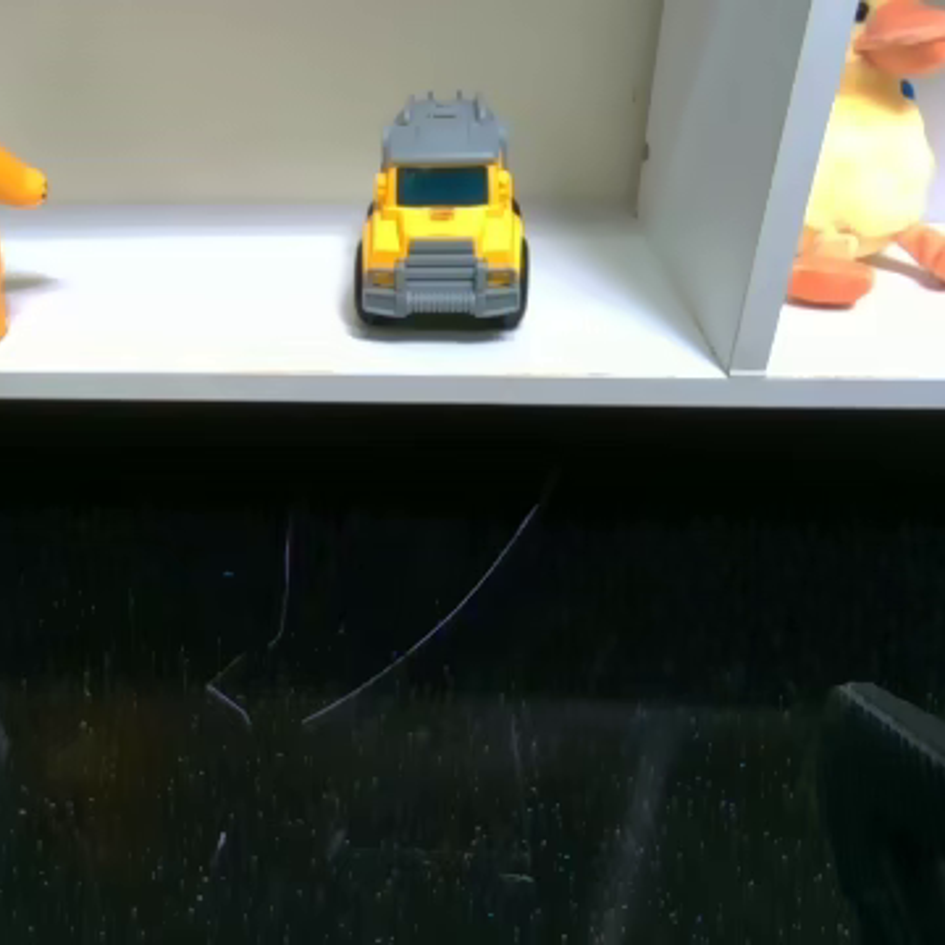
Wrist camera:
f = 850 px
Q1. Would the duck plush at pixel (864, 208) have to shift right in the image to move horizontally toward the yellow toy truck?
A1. no

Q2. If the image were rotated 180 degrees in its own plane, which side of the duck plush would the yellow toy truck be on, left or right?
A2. right

